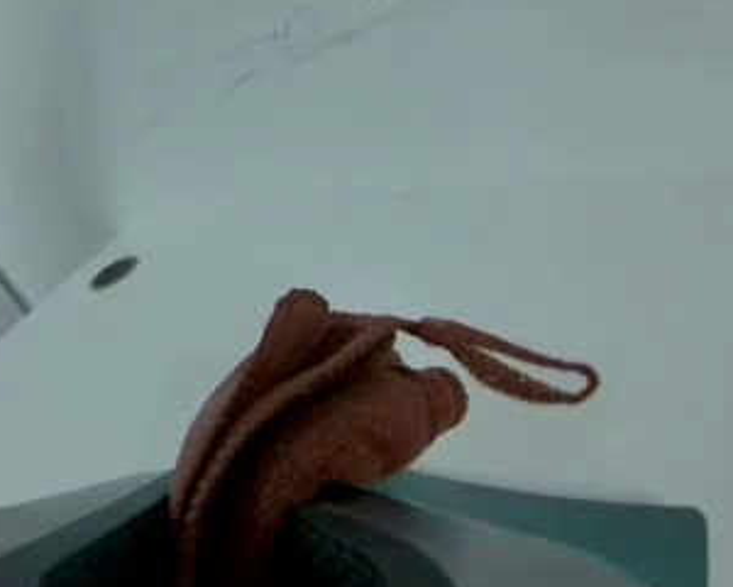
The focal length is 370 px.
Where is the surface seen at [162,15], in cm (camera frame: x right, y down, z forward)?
(-17.1, -26.9, 26.4)

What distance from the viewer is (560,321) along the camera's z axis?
194mm

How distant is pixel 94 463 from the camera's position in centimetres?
16.3

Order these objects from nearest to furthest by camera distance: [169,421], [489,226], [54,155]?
[169,421]
[489,226]
[54,155]

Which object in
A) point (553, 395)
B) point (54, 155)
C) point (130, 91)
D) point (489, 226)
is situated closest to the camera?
point (553, 395)

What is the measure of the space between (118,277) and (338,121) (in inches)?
11.28

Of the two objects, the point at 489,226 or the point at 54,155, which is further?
the point at 54,155

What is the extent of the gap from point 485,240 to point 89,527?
0.257 metres

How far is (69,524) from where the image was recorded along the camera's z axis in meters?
0.053

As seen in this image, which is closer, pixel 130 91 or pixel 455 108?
pixel 455 108

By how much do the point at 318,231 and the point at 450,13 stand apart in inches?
7.72

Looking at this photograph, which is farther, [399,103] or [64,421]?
[399,103]

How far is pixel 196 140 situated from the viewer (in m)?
0.347

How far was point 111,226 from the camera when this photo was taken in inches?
18.31

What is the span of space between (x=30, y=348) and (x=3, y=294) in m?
0.860

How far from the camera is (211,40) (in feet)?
0.907

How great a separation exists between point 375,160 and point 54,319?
1.229ft

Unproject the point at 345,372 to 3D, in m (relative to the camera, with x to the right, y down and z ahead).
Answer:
(-0.005, 0.021, 0.097)

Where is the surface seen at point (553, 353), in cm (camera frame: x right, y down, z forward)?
(9.0, 2.8, 18.0)

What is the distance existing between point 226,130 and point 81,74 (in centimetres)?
21.4

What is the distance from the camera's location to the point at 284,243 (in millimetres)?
314

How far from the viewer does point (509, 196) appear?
11.51 inches

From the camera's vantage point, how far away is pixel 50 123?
364 millimetres
